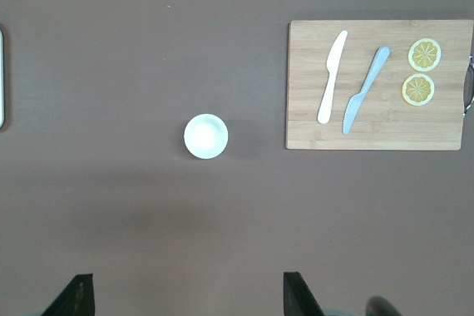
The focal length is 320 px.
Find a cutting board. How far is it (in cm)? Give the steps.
Pixel: (387, 124)
Edge pixels: (379, 20), (379, 148)
Apparent span = 148 - 20 = 128 px
Real span ≈ 23.9 cm
Depth = focal length · real span / apparent span = 320 · 23.9 / 128 = 59.8 cm
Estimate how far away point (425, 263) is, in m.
0.655
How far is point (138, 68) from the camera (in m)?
0.627
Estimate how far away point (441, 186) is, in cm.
63.5
